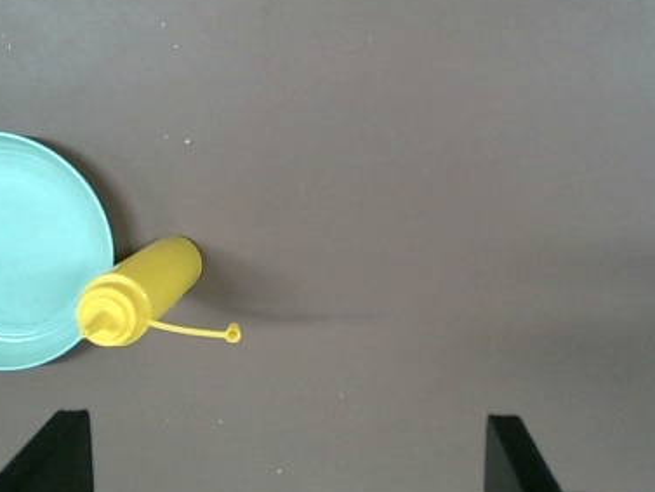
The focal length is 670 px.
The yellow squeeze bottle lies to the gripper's left.
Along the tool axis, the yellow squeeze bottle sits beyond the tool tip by 10 in.
